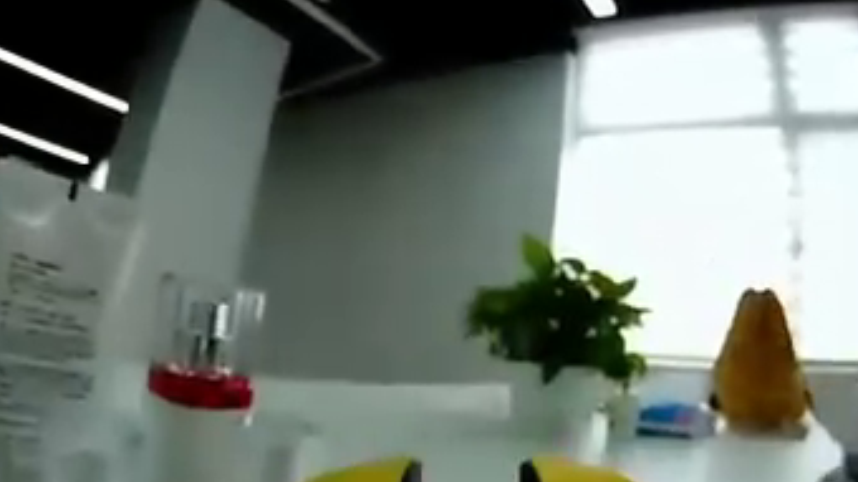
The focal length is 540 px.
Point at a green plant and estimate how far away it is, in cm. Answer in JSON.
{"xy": [564, 316], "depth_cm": 96.3}
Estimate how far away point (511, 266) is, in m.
2.718
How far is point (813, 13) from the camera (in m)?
2.223
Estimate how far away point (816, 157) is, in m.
2.088
